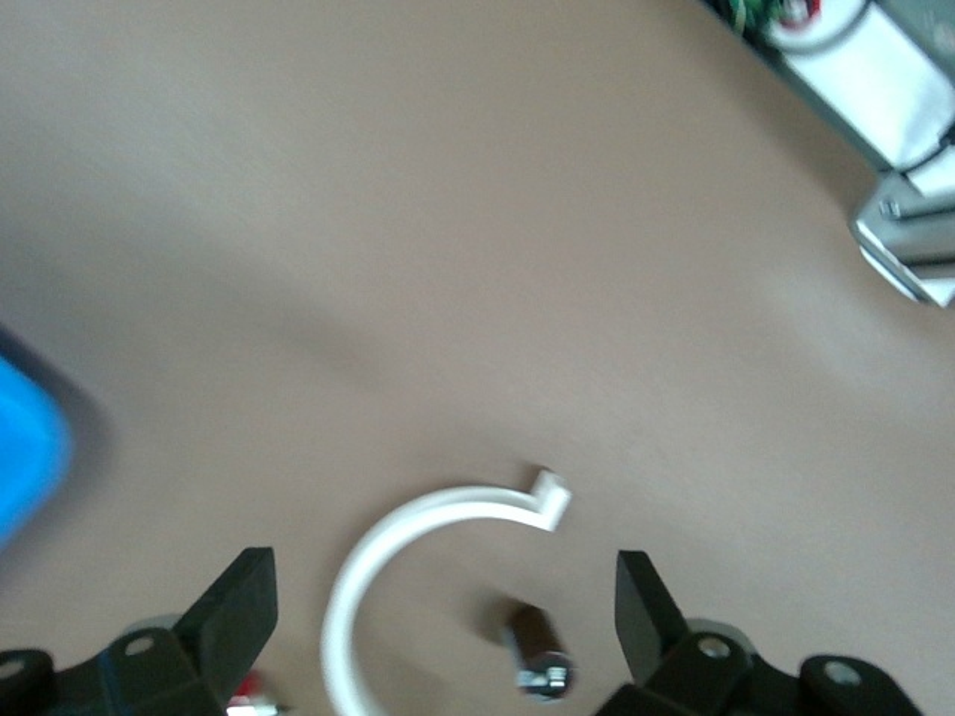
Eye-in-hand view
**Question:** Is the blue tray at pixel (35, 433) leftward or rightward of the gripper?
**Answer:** Left

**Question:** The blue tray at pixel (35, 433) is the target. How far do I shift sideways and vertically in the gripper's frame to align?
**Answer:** Left: 0.197 metres, then up: 0.021 metres

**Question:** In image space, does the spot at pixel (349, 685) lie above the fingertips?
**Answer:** No

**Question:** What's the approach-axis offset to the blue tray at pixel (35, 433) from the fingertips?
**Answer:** 0.103 metres

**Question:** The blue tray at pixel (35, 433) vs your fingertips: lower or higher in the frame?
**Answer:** Higher

